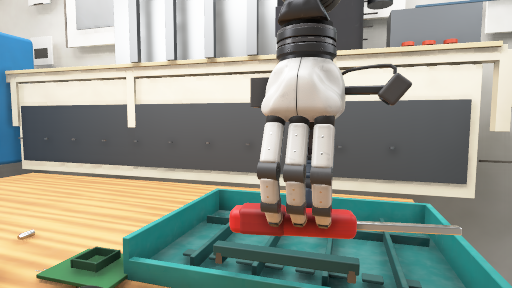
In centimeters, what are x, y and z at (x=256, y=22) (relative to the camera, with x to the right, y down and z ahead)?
(0.2, -56.6, 141.0)

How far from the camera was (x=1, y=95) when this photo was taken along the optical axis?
1925mm

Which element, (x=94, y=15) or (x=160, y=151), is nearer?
(x=160, y=151)

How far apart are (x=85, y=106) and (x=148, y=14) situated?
2.147ft

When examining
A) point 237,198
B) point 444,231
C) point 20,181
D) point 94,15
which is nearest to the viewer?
point 444,231

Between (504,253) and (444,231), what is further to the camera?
(504,253)

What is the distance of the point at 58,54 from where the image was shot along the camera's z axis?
249.9 cm

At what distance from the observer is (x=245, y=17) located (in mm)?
1500

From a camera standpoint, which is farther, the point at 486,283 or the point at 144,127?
the point at 144,127

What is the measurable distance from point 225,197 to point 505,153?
163.8cm

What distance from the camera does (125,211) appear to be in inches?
38.32

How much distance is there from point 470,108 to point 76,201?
1.563m

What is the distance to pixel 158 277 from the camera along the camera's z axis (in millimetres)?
537

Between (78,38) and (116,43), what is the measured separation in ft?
2.746

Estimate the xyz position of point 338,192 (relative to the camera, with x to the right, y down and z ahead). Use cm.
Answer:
(52.7, 31.0, 193.4)

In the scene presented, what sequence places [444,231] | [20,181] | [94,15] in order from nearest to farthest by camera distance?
[444,231]
[20,181]
[94,15]

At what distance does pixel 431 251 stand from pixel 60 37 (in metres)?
2.912

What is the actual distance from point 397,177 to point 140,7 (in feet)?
5.183

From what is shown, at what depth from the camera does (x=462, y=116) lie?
4.062 ft

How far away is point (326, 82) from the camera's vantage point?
0.904 ft

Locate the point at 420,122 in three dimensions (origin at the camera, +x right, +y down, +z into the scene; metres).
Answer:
(0.697, -0.091, 1.284)

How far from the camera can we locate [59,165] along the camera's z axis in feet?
6.210

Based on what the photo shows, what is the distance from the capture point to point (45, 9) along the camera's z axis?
8.211 ft
